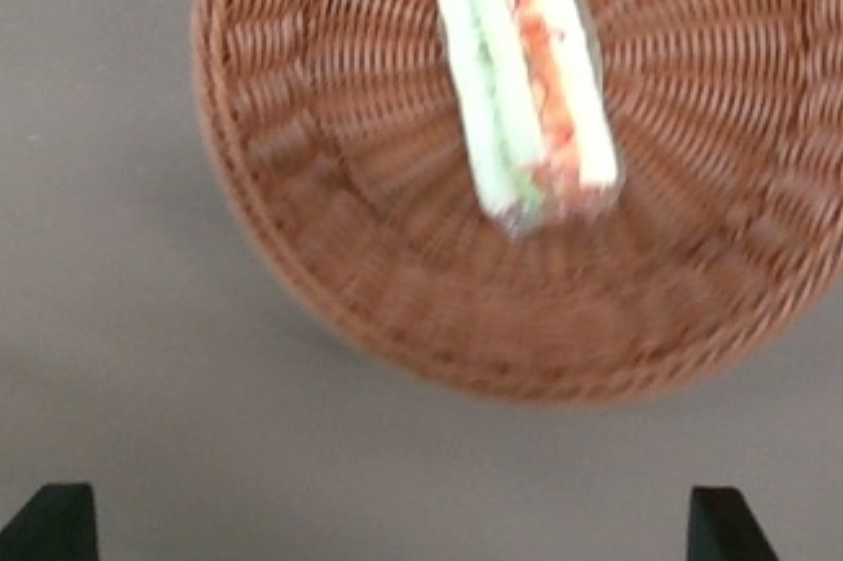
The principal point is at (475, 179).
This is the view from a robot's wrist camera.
Find x, y, z, in cm, such that the sandwich is at the fingertip point plus (x, y, z) along the camera axes x right, y down, z forward.
Answer: [3.0, -9.8, 19.7]
